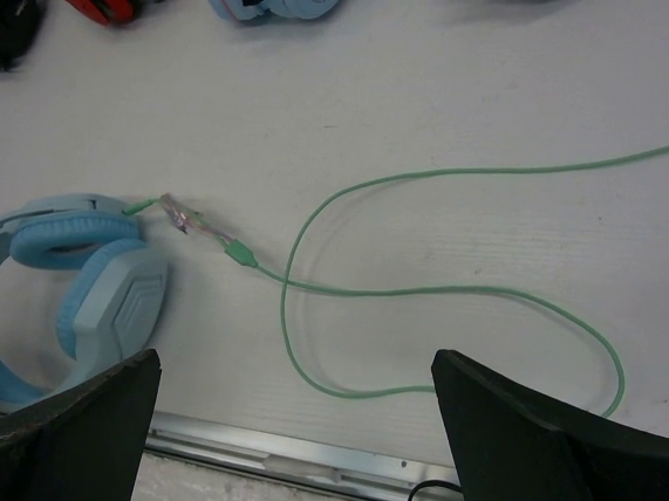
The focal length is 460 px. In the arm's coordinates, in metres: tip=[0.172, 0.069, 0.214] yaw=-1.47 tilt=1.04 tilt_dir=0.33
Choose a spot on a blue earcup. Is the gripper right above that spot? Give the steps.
Blue earcup: at (57, 240)
Spot straight below the gripper: (403, 355)
Offset right in the picture ≈ -0.284 m
Offset up in the picture ≈ 0.104 m
Picture right, in the arm's axes = (cos(yaw), sin(yaw)) = (cos(-1.47), sin(-1.47)) = (0.101, -0.995)
Picture up, in the arm's axes = (-sin(yaw), cos(yaw)) = (0.995, 0.101)
Move = offset right × picture right + offset up × picture up = -0.284 × (0.101, -0.995) + 0.104 × (0.995, 0.101) = (0.075, 0.293) m
Target = tip + move = (0.172, 0.069) + (0.075, 0.293) = (0.247, 0.362) m
Distance to move = √(0.075² + 0.293²) = 0.302 m
Lined up (within 0.02 m)? 0.302 ≥ 0.02, so no
